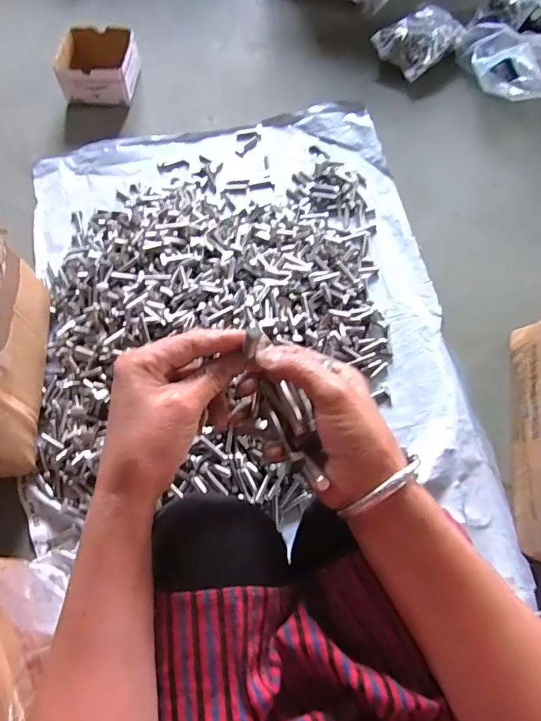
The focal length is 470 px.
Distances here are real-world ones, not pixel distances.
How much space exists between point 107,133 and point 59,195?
20.0 centimetres

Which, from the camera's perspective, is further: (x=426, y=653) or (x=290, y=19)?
(x=290, y=19)

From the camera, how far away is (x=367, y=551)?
0.297 metres

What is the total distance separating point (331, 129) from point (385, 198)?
202mm

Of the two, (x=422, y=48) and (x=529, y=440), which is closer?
(x=529, y=440)

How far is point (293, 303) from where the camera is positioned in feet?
2.530

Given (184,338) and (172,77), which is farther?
(172,77)

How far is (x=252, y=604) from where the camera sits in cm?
28.6

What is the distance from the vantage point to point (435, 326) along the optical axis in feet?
2.735

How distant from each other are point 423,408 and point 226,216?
0.501 meters

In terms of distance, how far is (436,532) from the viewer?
0.889 feet

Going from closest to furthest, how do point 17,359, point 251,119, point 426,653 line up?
point 426,653 < point 17,359 < point 251,119

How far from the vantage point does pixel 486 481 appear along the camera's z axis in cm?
74.1

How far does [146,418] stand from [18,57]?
1244mm

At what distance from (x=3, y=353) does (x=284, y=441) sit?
0.495 m

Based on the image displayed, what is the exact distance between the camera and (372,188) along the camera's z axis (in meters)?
0.954

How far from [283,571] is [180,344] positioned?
172 mm

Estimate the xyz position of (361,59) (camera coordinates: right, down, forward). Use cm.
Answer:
(20.4, -68.6, 109.4)

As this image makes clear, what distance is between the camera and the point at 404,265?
90.1cm

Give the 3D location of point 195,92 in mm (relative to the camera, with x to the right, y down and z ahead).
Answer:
(-172, -607, 1053)

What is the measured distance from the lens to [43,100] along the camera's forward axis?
104.9cm

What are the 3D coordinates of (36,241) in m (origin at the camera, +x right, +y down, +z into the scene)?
(-0.456, -0.233, 0.883)

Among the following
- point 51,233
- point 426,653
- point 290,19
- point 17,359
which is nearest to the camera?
point 426,653
